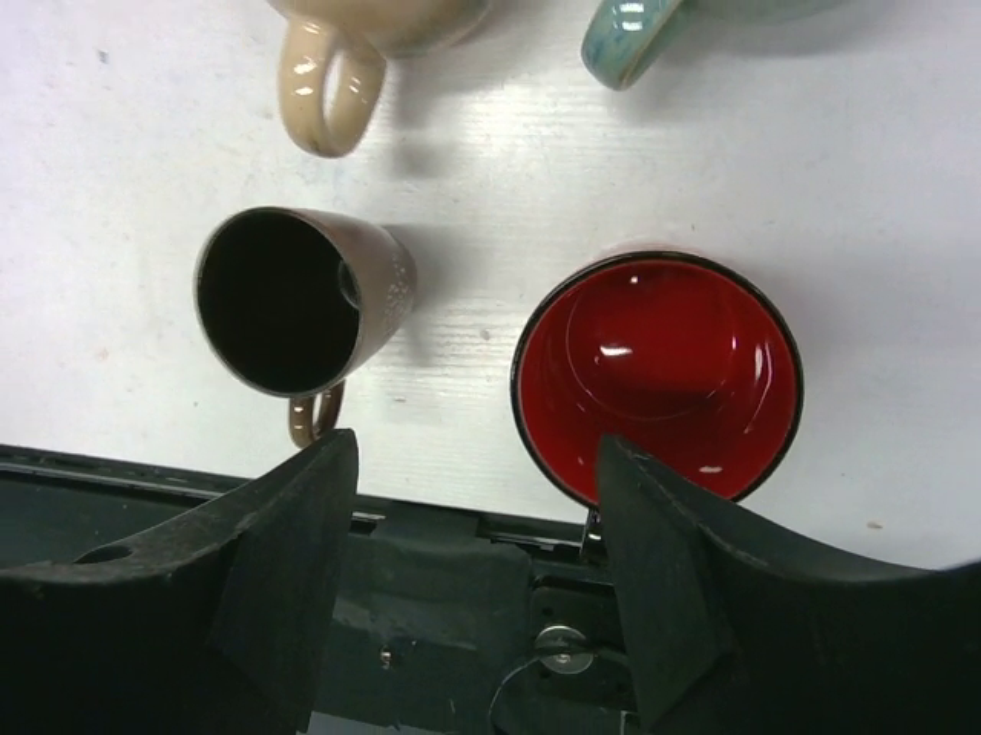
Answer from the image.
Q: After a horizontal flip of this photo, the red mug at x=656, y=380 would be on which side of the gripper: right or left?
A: left
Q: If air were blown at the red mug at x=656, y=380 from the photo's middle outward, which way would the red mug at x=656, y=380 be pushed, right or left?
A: right
